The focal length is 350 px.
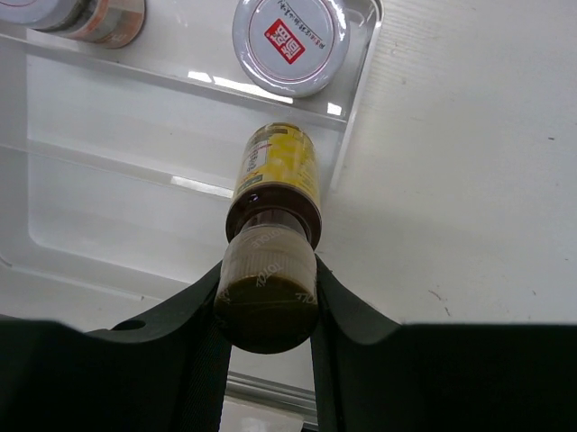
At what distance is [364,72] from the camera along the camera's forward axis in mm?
239

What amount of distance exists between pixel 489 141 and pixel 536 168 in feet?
0.15

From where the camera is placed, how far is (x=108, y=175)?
1.018 ft

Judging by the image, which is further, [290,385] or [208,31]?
[290,385]

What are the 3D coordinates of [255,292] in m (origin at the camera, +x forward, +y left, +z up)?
(0.090, 0.008, -0.018)

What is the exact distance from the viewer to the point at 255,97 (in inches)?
11.07

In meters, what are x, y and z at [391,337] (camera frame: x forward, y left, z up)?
(0.042, -0.012, -0.014)

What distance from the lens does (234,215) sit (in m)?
0.14

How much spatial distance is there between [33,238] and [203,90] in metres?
0.22

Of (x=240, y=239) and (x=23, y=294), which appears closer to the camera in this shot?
(x=240, y=239)

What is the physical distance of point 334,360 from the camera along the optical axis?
0.07m

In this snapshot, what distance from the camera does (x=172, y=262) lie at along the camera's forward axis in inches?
13.13

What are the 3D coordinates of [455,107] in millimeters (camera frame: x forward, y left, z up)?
(278, -133, 91)

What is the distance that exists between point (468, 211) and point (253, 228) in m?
0.25

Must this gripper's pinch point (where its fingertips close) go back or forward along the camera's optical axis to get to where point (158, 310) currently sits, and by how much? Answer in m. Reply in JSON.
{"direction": "back", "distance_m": 0.063}

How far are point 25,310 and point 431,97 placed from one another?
1.462 ft

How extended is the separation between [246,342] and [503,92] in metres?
0.28

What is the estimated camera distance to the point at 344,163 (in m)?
0.30

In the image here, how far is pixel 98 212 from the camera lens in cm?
32.2

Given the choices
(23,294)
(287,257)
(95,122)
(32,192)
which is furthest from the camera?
(23,294)

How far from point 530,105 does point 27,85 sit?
407mm

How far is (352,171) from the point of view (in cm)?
30.0

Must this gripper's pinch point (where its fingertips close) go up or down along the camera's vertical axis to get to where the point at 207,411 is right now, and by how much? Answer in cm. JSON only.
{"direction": "down", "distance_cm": 3.6}

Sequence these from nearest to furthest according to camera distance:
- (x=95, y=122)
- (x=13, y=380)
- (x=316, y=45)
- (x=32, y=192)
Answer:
(x=13, y=380), (x=316, y=45), (x=95, y=122), (x=32, y=192)

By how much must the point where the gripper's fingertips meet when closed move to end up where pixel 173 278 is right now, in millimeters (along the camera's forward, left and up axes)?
(189, 104, -39)

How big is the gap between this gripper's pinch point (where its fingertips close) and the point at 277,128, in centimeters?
8.1
